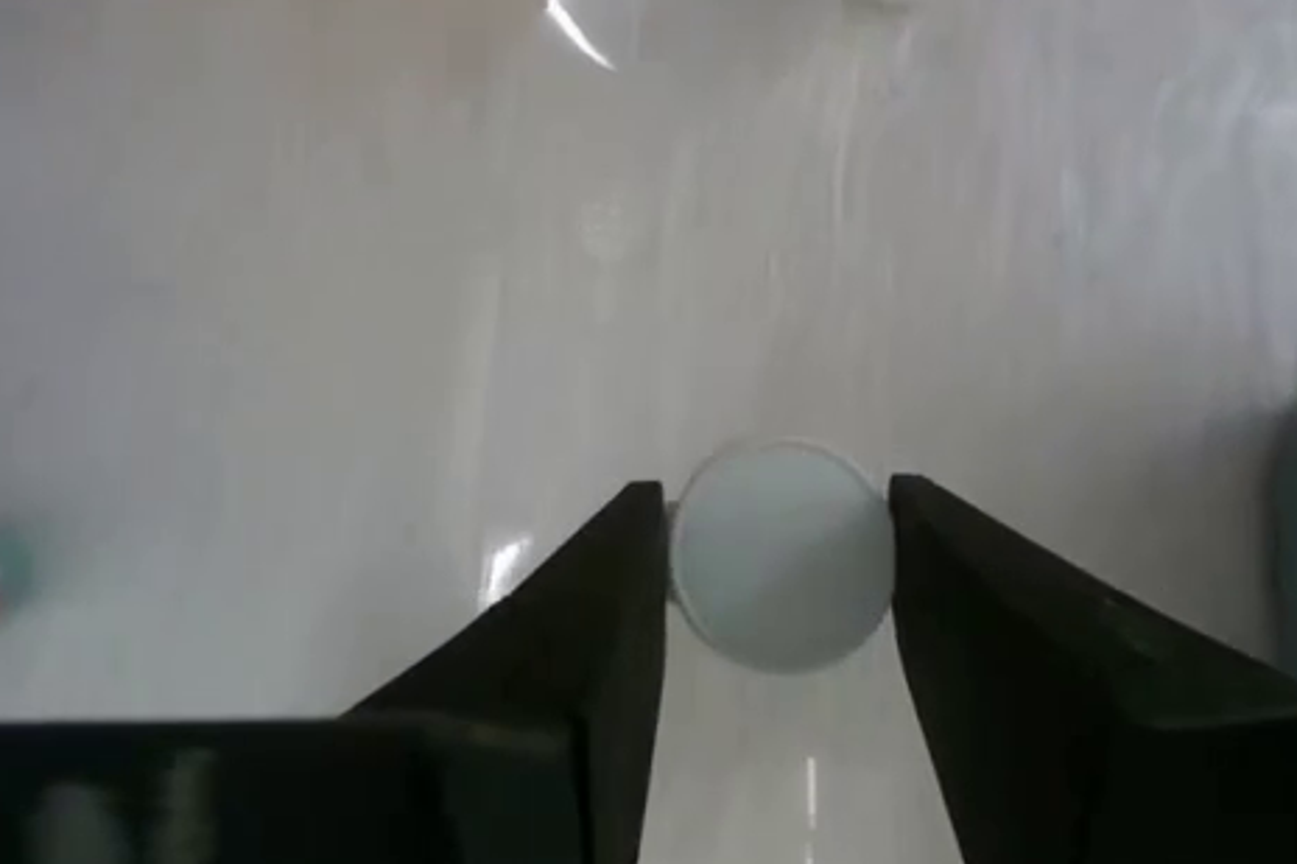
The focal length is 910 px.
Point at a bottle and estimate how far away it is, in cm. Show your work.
Position in the image: (778, 549)
Edges: (781, 440), (781, 672)
Span in the image = 672 - 440 = 232 px
True span ≈ 2.5 cm
Distance = focal length × true span / span in the image = 910 × 2.5 / 232 = 9.8 cm
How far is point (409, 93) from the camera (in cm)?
20.7
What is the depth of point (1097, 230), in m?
0.21
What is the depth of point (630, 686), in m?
0.08
